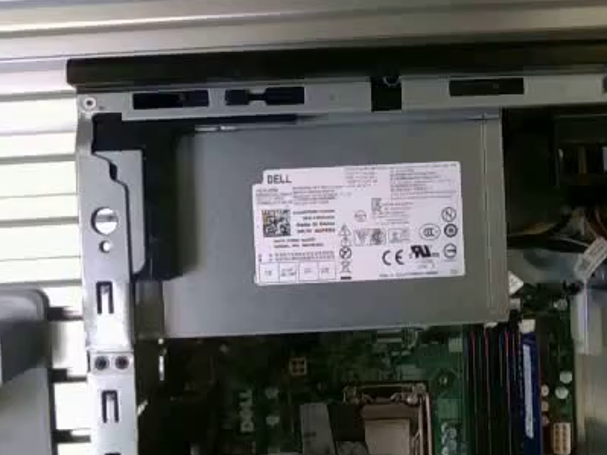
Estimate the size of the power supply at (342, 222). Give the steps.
Actual span ≈ 12.1 cm
Edges: (178, 231), (502, 214)
Span in the image = √((502 − 178)² + (231 − 214)²) = 324 px
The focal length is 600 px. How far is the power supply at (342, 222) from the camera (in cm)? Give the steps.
Depth = focal length × actual span / span in the image = 600 × 12.1 / 324 = 22.4 cm
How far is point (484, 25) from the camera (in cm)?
37.4
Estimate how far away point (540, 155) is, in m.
0.375
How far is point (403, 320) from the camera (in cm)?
22.5
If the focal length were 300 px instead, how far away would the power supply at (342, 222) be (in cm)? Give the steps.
Depth = focal length × actual span / span in the image = 300 × 12.1 / 324 = 11.2 cm
